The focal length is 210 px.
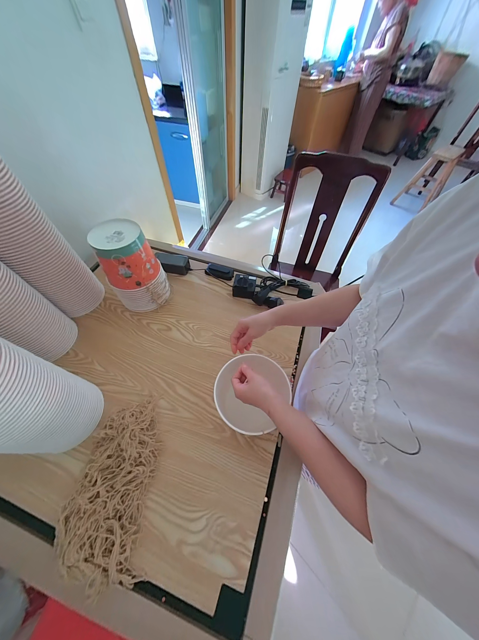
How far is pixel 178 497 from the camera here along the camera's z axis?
0.442 m

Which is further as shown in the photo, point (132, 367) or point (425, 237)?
point (132, 367)

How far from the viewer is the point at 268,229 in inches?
93.56

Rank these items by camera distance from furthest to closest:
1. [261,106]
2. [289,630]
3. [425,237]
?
[261,106]
[289,630]
[425,237]

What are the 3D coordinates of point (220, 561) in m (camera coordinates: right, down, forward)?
(-0.037, 0.460, 0.395)

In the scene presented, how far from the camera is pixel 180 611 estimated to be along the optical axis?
0.366 meters

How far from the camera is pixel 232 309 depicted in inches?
28.12

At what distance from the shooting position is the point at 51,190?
148.5 centimetres

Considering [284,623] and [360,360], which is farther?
[284,623]

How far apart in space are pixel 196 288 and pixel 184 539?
65.6cm

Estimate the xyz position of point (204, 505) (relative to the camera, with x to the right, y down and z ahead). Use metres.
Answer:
(-0.073, 0.390, 0.436)

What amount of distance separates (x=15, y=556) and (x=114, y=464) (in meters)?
0.233

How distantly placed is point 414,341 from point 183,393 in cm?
51.0

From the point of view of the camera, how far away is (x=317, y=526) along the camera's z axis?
107.5cm

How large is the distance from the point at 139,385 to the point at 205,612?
1.455 feet

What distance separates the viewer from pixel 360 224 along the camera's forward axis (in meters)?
1.097

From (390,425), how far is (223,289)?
2.048ft

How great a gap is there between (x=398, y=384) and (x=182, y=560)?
505 millimetres

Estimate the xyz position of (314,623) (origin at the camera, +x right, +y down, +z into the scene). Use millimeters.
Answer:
(301, 1208, 826)

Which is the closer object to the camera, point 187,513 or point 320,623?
point 187,513

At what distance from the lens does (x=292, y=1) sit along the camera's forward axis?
1468mm

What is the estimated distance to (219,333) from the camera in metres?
0.661

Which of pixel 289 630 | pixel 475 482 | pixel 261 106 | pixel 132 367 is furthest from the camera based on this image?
pixel 261 106
